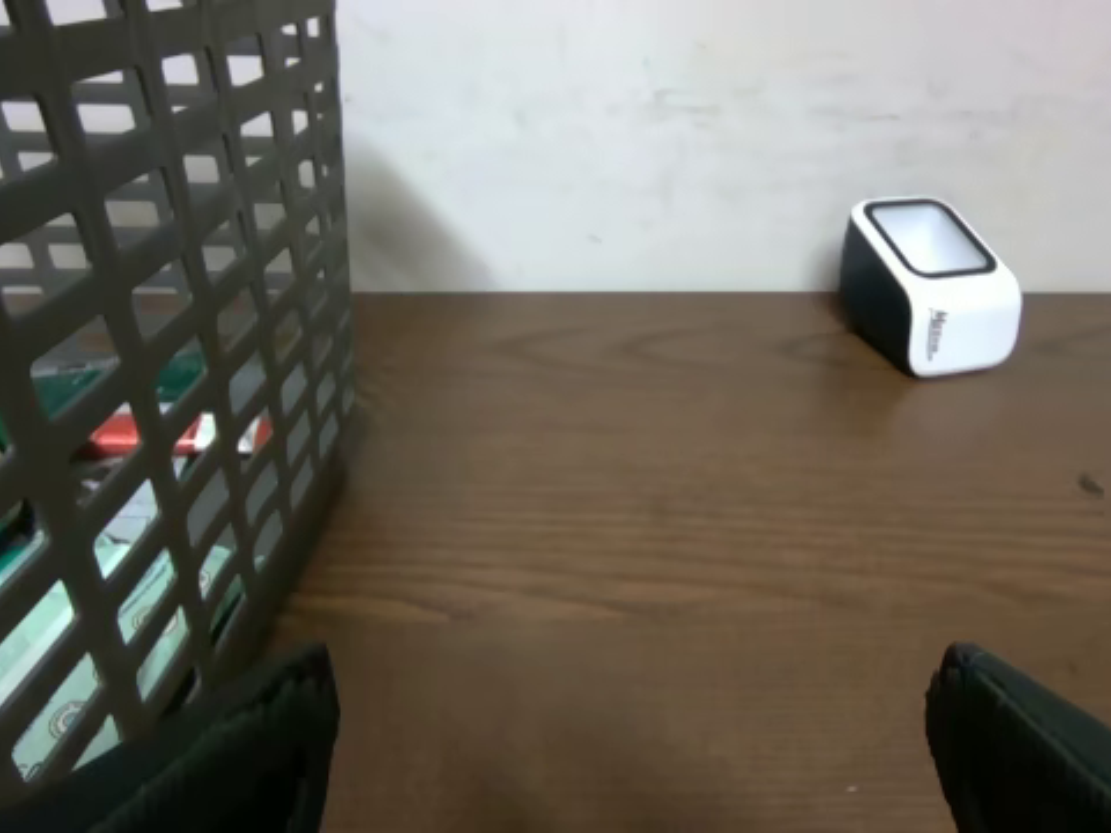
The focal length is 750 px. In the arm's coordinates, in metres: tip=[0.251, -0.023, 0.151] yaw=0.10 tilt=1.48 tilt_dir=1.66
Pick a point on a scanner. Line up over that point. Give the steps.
Scanner: at (936, 285)
Where the gripper would land: below the image
Error right in the image ≈ 0.202 m
Error up in the image ≈ 0.390 m
Image right, in the arm's axes = (cos(yaw), sin(yaw)) = (cos(0.10), sin(0.10)) = (0.995, 0.100)
Image up, in the arm's axes = (-sin(yaw), cos(yaw)) = (-0.100, 0.995)
Move = error right × image right + error up × image up = 0.202 × (0.995, 0.100) + 0.390 × (-0.100, 0.995) = (0.162, 0.408) m
New position = tip + move = (0.251, -0.023) + (0.162, 0.408) = (0.413, 0.385) m
Distance to move = √(0.162² + 0.408²) = 0.439 m
Lined up already (within 0.02 m)? 0.439 ≥ 0.02, so no
